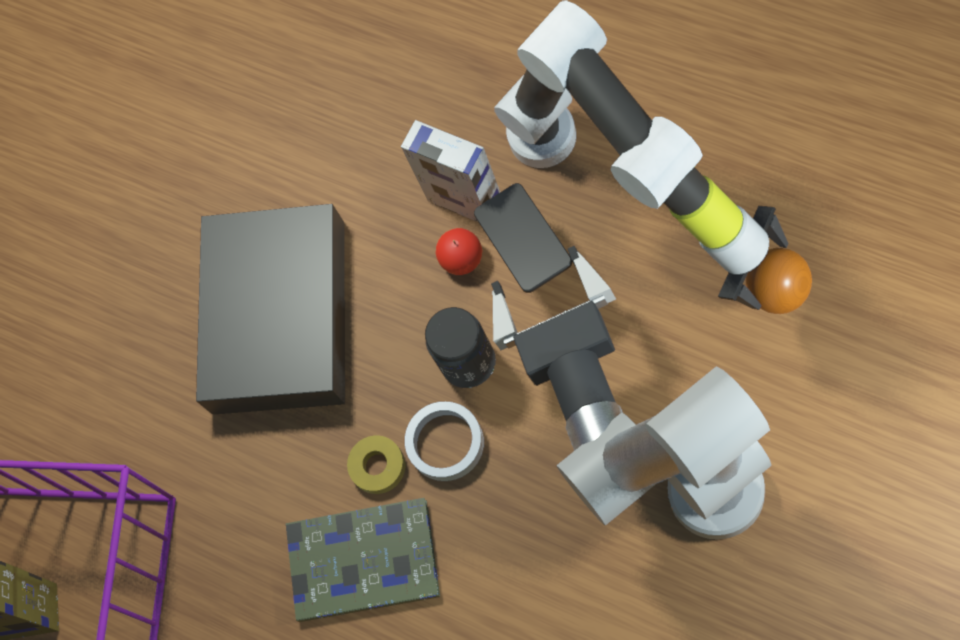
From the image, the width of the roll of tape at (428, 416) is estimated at 0.10 m.
